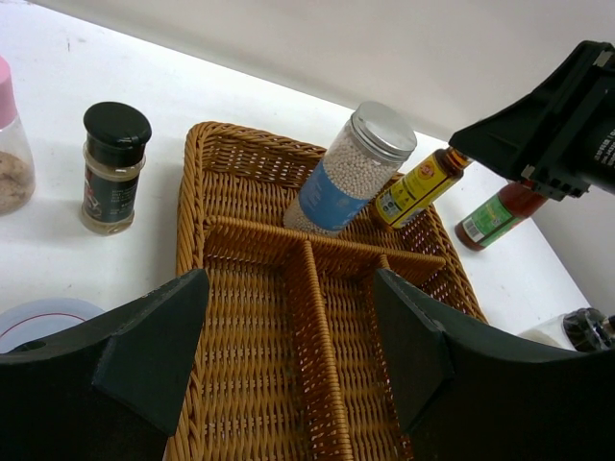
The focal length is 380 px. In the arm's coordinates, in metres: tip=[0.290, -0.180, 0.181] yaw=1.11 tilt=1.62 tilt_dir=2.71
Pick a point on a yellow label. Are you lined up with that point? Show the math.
Yellow label: pixel (415, 187)
Where the gripper would land if it went straight down: (184, 402)
Offset right in the image ~ 0.158 m
Offset up in the image ~ 0.195 m
Image right, in the arm's axes = (cos(yaw), sin(yaw)) = (cos(1.11), sin(1.11)) = (0.445, 0.896)
Image up, in the arm's axes = (-sin(yaw), cos(yaw)) = (-0.896, 0.445)
Move = offset right * image right + offset up * image up = 0.158 * (0.445, 0.896) + 0.195 * (-0.896, 0.445) = (-0.104, 0.228) m
Target = tip + move = (0.290, -0.180) + (-0.104, 0.228) = (0.186, 0.048) m
Distance to move = sqrt((-0.104)**2 + 0.228**2) = 0.251 m
Lined up (within 0.02 m)? 0.251 >= 0.02, so no
